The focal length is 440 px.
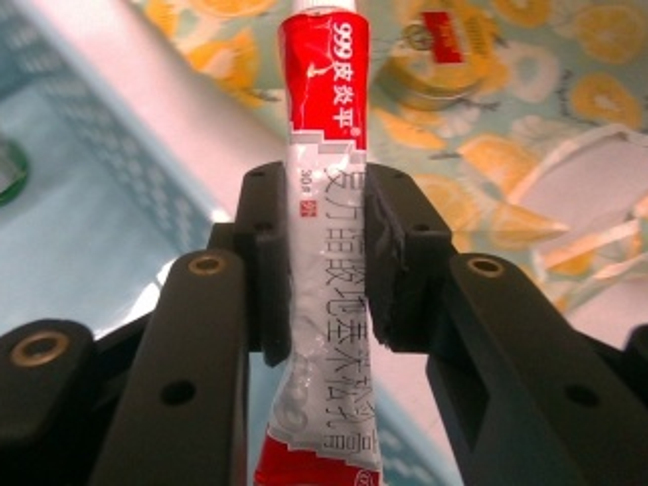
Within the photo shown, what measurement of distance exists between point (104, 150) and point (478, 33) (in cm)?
21.9

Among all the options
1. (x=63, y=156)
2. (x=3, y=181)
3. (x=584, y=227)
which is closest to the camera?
(x=3, y=181)

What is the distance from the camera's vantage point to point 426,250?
8.3 centimetres

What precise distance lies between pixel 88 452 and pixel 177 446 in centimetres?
2.4

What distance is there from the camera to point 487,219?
243mm

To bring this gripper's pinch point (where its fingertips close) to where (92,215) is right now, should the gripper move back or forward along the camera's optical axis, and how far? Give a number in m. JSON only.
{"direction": "forward", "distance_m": 0.098}

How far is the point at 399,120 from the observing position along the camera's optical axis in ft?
0.85

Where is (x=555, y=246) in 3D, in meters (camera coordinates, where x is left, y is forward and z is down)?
(-0.134, 0.263, 0.002)

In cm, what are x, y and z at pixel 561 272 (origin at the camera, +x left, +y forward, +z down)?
(-13.3, 25.5, 1.6)

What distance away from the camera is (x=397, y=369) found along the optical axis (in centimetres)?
22.3

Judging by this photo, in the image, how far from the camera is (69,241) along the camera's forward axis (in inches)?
7.88

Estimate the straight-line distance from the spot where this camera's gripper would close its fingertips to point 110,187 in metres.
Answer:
0.15

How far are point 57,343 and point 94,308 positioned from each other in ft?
0.49

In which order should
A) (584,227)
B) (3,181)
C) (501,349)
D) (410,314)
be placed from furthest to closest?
(584,227) → (3,181) → (410,314) → (501,349)

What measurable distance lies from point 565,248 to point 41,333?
270 millimetres

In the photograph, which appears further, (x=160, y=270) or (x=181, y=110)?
(x=181, y=110)

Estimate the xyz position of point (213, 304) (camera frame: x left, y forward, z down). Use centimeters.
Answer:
(1.8, 6.9, 1.0)

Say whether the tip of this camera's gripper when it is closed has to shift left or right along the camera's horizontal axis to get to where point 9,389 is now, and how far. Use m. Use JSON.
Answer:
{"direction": "left", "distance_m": 0.037}

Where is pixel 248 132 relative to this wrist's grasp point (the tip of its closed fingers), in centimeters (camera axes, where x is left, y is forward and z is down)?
(3.9, 13.2, -5.6)

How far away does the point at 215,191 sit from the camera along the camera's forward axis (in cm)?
22.6

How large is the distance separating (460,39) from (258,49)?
0.411 feet

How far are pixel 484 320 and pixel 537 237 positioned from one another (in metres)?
0.21

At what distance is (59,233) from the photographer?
200mm

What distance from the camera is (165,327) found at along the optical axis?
0.06 m

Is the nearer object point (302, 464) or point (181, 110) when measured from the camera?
point (302, 464)

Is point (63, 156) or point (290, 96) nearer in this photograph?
point (290, 96)

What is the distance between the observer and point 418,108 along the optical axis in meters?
0.27
